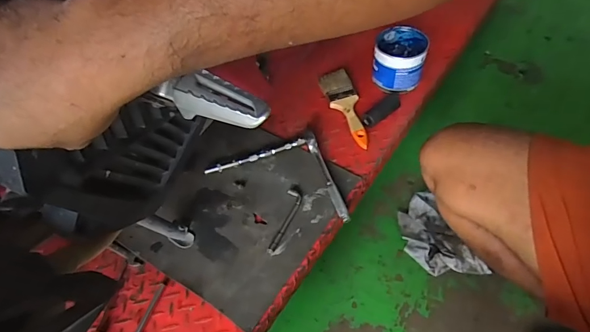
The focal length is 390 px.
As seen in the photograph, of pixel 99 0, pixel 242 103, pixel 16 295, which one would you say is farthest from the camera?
pixel 16 295

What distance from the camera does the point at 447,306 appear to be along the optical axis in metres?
0.70

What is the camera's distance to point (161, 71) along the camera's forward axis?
197 mm

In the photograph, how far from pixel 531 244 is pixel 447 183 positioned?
0.13 m

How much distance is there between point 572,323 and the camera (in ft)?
1.46

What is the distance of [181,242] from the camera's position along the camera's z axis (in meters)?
0.64

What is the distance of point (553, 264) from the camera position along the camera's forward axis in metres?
0.45

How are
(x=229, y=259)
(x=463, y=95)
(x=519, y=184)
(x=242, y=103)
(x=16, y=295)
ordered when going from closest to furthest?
(x=242, y=103), (x=16, y=295), (x=519, y=184), (x=229, y=259), (x=463, y=95)

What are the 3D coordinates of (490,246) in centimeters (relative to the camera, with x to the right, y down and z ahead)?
(26.3, 10.8, 53.2)

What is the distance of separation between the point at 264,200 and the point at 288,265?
126 mm

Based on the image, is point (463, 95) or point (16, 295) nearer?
point (16, 295)

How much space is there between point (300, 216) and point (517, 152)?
32.6cm

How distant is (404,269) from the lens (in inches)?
29.18

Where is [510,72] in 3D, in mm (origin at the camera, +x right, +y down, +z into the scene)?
(565, -245, 1041)

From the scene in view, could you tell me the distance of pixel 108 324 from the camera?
57.0 cm

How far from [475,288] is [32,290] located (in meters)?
0.68

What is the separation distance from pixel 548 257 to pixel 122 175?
469 millimetres

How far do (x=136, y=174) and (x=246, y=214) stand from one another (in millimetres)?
291

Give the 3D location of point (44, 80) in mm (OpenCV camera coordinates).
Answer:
(-124, -42, 193)

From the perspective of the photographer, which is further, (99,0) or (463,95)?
(463,95)

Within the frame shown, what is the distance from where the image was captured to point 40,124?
8.10 inches

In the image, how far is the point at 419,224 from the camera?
0.78 metres

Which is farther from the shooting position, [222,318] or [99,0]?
[222,318]
